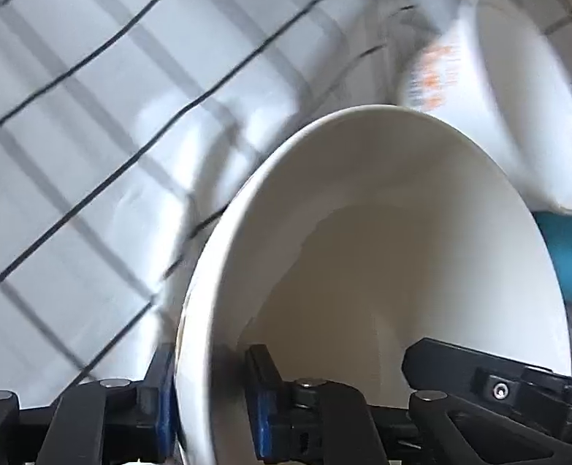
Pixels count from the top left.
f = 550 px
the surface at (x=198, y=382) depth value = 10.9 centimetres
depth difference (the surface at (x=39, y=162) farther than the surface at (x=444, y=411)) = 11.5 centimetres
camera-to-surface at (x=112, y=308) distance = 21.0 centimetres
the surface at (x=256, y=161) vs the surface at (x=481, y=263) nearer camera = the surface at (x=481, y=263)
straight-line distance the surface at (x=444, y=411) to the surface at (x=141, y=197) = 17.1 centimetres
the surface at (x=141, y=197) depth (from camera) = 22.8 centimetres
